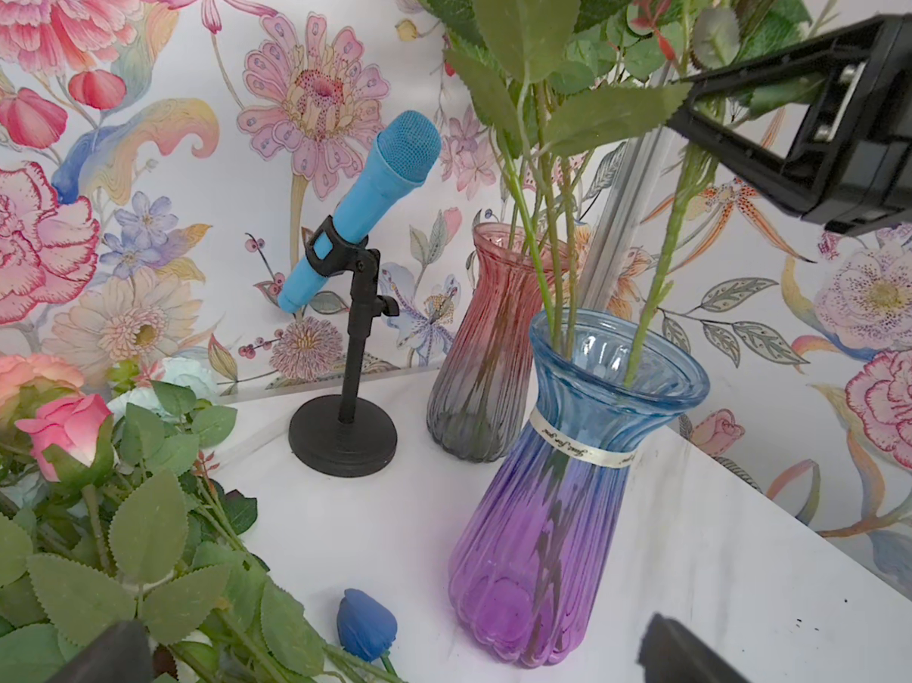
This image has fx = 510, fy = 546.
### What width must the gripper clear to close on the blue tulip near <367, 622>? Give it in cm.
3.9

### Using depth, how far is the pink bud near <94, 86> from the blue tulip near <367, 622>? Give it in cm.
42.5

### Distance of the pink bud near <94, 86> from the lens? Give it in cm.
39.7

